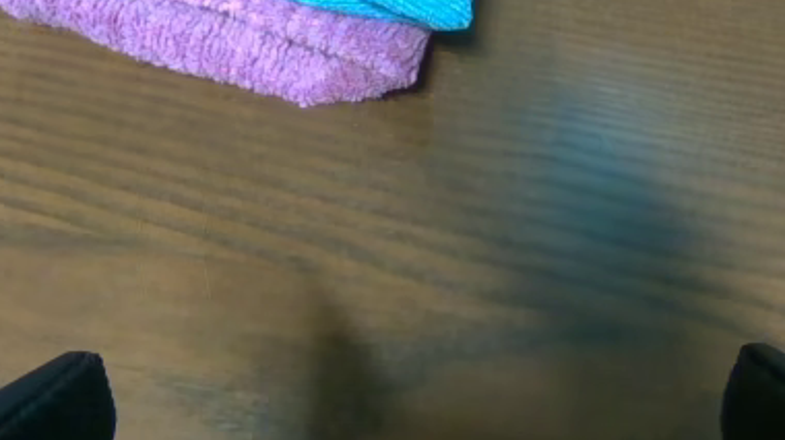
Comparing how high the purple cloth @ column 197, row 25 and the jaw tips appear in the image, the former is higher.
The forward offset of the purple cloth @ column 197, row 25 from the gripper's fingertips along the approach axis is 5.5 in.
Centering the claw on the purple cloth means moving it 2.6 in left and 0.5 in up.
